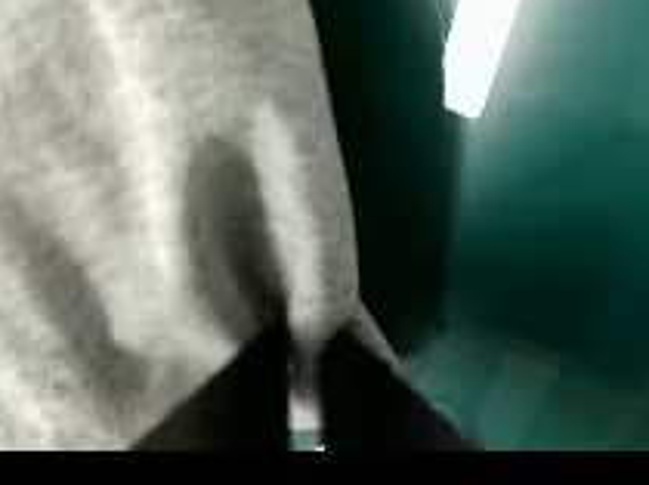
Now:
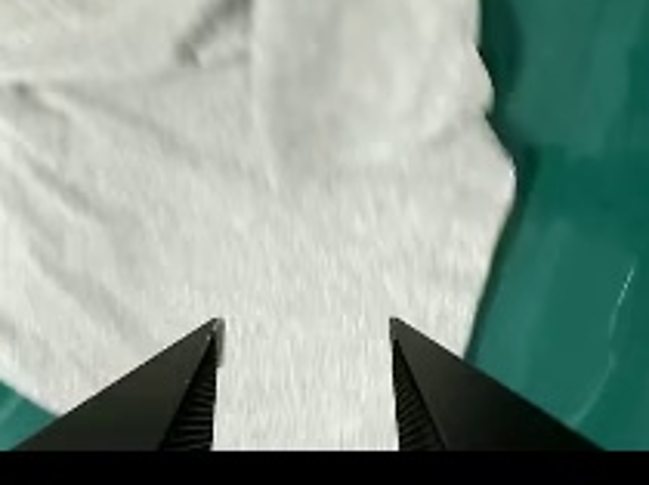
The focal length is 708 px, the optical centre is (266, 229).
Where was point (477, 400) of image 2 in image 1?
on the gripper
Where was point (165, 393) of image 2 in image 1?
on the gripper
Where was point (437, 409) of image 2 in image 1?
on the gripper
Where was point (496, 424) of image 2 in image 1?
on the gripper
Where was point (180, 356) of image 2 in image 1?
on the gripper
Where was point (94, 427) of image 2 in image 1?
on the gripper
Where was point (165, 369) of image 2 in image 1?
on the gripper
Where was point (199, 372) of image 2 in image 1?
on the gripper
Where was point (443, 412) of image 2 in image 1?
on the gripper
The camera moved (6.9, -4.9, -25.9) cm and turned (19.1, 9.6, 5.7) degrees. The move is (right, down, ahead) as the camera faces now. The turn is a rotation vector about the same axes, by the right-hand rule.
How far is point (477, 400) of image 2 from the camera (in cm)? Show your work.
Same point in image 1: it moves with the camera, so can't triangulate
Estimated depth ≈ 12.0 cm
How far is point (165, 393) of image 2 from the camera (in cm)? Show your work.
Same point in image 1: it moves with the camera, so can't triangulate
Estimated depth ≈ 12.5 cm
